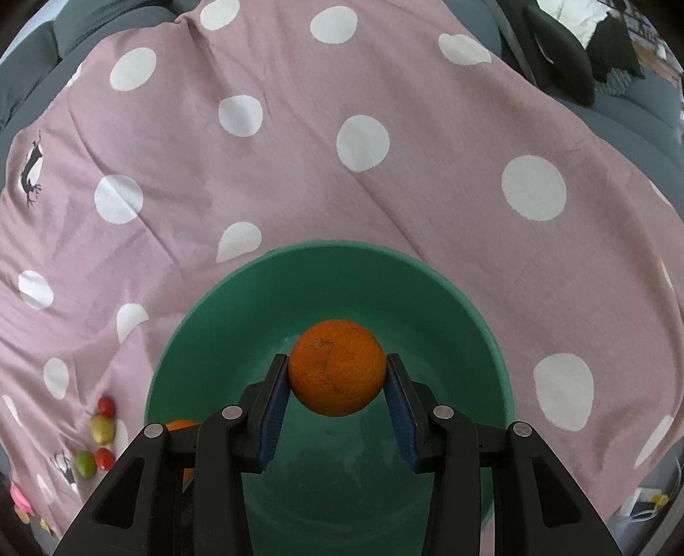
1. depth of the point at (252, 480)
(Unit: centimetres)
15 centimetres
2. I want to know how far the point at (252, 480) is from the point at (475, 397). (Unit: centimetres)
16 centimetres
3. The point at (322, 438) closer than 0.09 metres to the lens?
no
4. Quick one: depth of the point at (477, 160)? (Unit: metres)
0.23 metres
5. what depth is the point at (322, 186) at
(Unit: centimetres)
31 centimetres
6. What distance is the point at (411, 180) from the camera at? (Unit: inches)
10 inches
